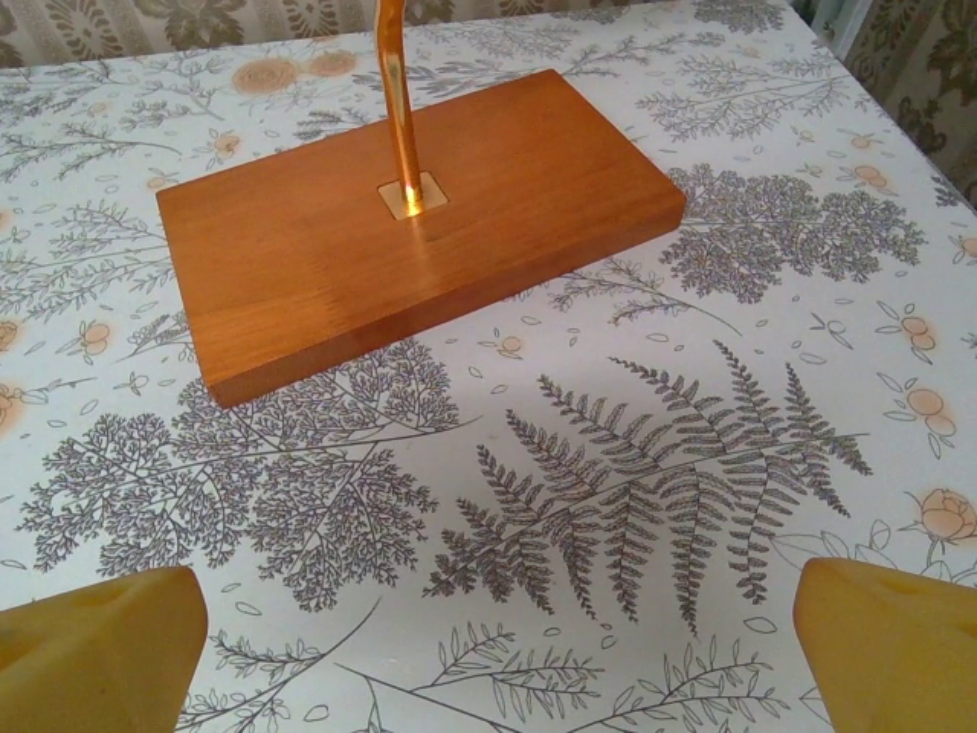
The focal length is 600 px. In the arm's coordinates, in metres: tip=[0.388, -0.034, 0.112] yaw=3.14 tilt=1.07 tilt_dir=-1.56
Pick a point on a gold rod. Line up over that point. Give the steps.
Gold rod: pixel (394, 92)
Spot straight below the gripper: (510, 688)
Gap right in the picture ≈ -0.035 m
Gap up in the picture ≈ 0.187 m
Picture right, in the arm's axes = (cos(yaw), sin(yaw)) = (cos(3.14), sin(3.14)) = (-1.000, 0.002)
Picture up, in the arm's axes = (-sin(yaw), cos(yaw)) = (-0.002, -1.000)
Move = gap right · picture right + gap up · picture up = -0.035 · (-1.000, 0.002) + 0.187 · (-0.002, -1.000) = (0.035, -0.187) m
Target = tip + move = (0.388, -0.034) + (0.035, -0.187) = (0.423, -0.221) m
Length of the move = √(0.035² + (-0.187)²) = 0.190 m
Already lined up (within 0.02 m)? 0.190 ≥ 0.02, so no
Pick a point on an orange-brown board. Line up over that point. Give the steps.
Orange-brown board: pixel (414, 229)
Spot straight below the gripper: (510, 688)
Gap right in the picture ≈ -0.034 m
Gap up in the picture ≈ 0.172 m
Picture right, in the arm's axes = (cos(yaw), sin(yaw)) = (cos(3.14), sin(3.14)) = (-1.000, 0.002)
Picture up, in the arm's axes = (-sin(yaw), cos(yaw)) = (-0.002, -1.000)
Move = gap right · picture right + gap up · picture up = -0.034 · (-1.000, 0.002) + 0.172 · (-0.002, -1.000) = (0.034, -0.172) m
Target = tip + move = (0.388, -0.034) + (0.034, -0.172) = (0.422, -0.206) m
Length of the move = √(0.034² + (-0.172)²) = 0.175 m
Already lined up (within 0.02 m)? 0.175 ≥ 0.02, so no
